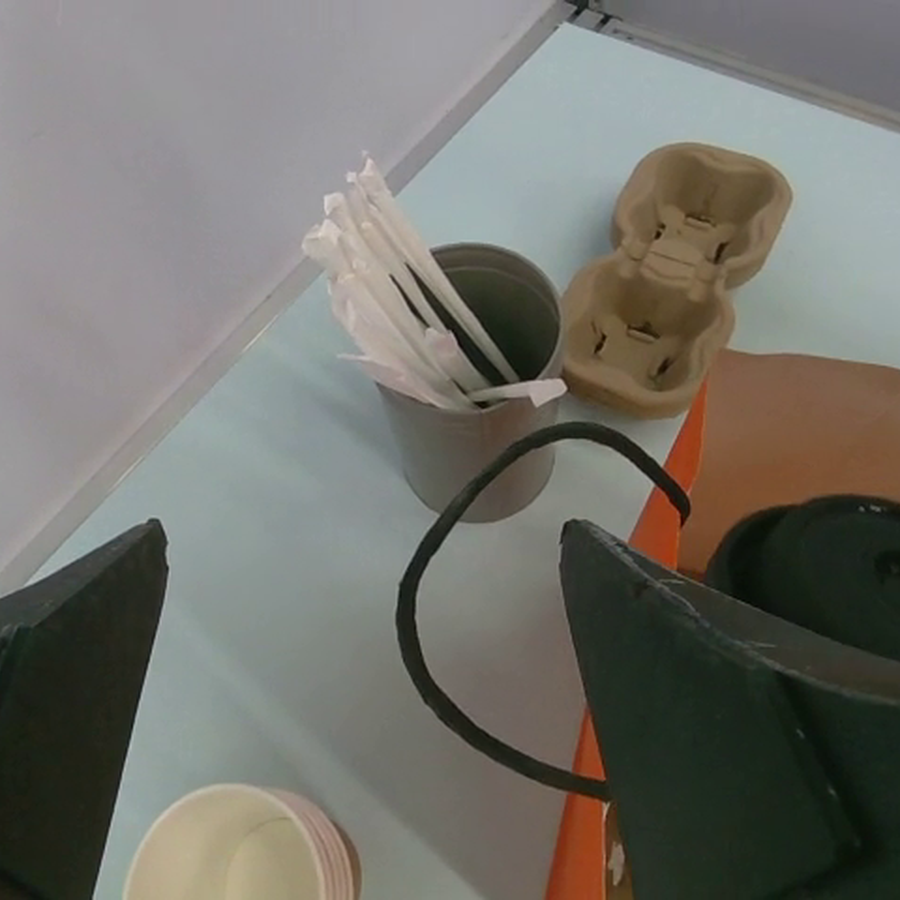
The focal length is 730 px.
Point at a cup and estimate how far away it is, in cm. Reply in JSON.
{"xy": [235, 842], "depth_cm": 37.6}
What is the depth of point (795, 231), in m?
0.544
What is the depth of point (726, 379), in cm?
22.6
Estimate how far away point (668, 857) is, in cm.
9.8
